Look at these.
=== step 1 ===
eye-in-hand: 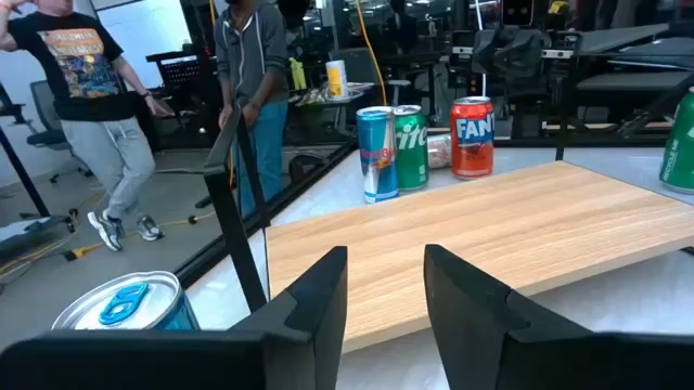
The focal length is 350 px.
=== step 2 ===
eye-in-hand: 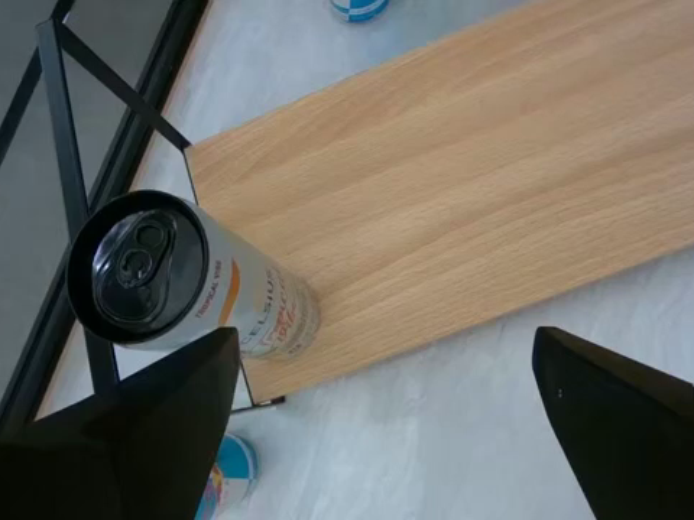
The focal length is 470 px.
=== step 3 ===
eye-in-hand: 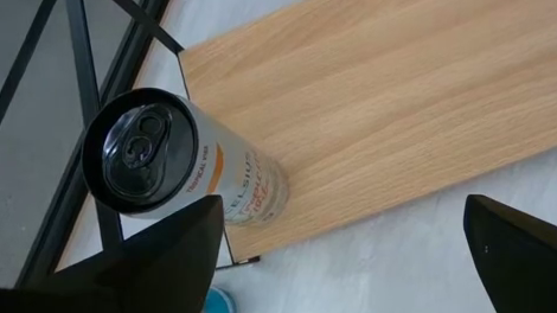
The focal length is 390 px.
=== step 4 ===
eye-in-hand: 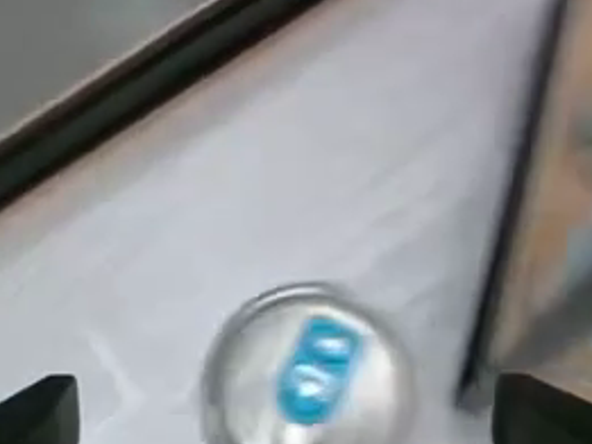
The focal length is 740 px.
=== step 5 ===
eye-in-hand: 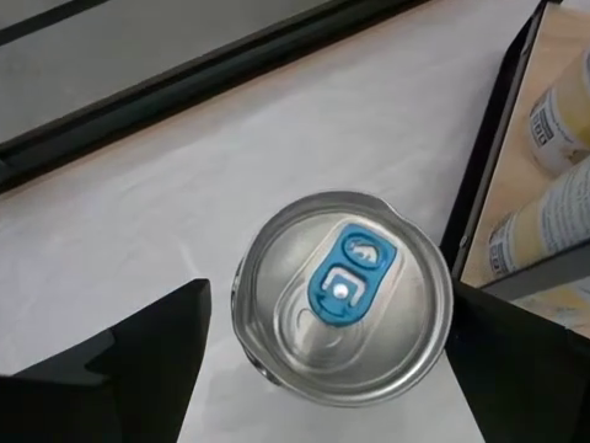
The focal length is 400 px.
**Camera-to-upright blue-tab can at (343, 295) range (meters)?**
~0.09 m.

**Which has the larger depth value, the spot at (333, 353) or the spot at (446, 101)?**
The spot at (446, 101).

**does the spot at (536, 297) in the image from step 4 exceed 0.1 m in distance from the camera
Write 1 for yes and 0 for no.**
1

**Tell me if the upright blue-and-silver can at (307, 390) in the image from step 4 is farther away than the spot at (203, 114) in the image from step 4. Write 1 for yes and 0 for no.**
0

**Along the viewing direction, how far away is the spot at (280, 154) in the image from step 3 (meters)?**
~0.31 m.

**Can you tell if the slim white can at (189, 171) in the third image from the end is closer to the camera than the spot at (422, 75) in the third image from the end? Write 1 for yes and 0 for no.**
1

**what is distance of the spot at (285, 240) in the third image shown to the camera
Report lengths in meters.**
~0.30 m.

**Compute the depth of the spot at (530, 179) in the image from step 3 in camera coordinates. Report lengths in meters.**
~0.30 m.

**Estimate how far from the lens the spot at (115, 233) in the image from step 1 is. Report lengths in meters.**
~2.39 m.

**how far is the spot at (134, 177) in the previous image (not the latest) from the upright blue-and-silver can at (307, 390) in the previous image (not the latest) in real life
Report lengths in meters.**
~0.19 m.

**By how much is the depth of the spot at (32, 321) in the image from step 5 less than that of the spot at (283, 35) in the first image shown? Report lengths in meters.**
1.60 m.

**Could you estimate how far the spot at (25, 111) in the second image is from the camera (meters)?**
~1.49 m.

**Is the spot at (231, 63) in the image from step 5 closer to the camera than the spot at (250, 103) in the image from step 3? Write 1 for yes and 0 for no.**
1

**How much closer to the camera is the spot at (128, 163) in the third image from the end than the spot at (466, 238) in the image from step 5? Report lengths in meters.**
0.03 m.

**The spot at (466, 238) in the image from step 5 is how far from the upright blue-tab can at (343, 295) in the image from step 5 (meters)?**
~0.13 m.

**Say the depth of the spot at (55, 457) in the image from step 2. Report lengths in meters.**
~0.05 m.

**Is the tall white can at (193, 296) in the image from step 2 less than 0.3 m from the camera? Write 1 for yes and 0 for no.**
1

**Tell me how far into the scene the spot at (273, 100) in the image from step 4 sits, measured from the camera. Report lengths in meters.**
~0.36 m.

